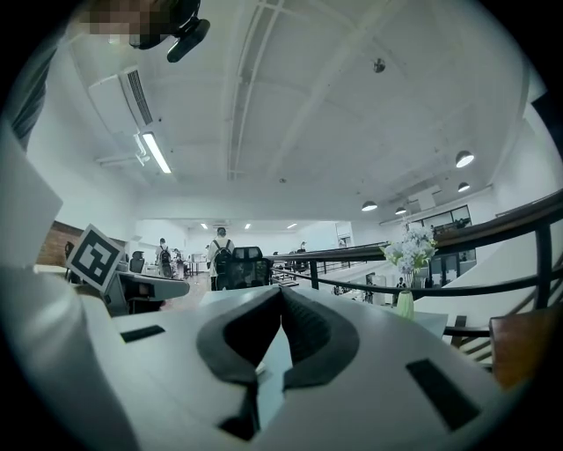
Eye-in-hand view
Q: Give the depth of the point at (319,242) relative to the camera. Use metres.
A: 5.270
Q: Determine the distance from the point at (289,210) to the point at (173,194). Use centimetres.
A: 354.7
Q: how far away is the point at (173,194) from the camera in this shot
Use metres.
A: 3.136
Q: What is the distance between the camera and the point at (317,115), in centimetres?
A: 216.3
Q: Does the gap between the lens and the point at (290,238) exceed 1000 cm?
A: no
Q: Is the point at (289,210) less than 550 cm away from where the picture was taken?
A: yes
